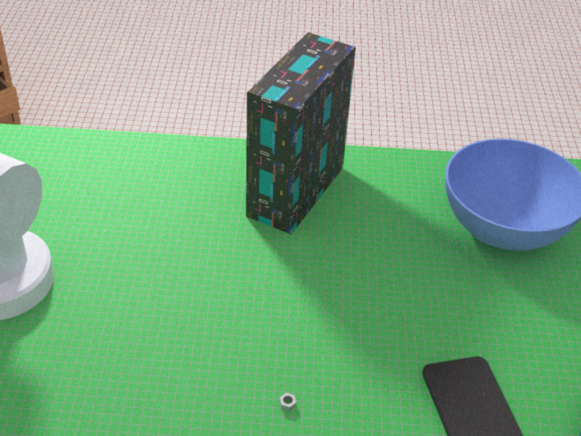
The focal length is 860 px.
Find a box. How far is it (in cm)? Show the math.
Location: (297, 131)
Endpoints: (284, 231), (305, 34)
Size in pixels = sqrt((305 - 284)^2 + (231 - 34)^2) = 198 px
Actual size ≈ 24.9 cm
Depth = focal length * actual size / size in pixels = 860 * 24.9 / 198 = 108.2 cm
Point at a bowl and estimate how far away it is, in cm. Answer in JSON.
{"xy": [513, 193], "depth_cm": 116.2}
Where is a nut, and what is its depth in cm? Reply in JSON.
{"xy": [289, 398], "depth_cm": 91.5}
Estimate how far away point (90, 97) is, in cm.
254.0
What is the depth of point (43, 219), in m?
1.105
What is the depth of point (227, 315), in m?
1.001
